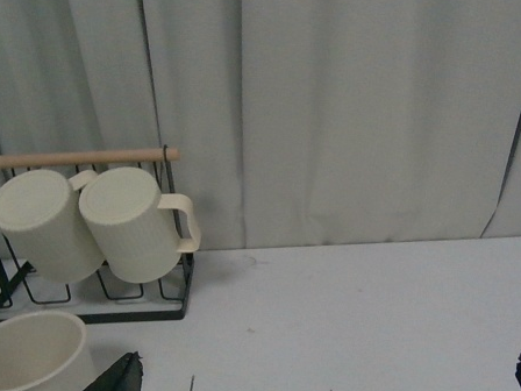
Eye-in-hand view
fingertip-to-cup near (125,207) distance - 14.2 inches.
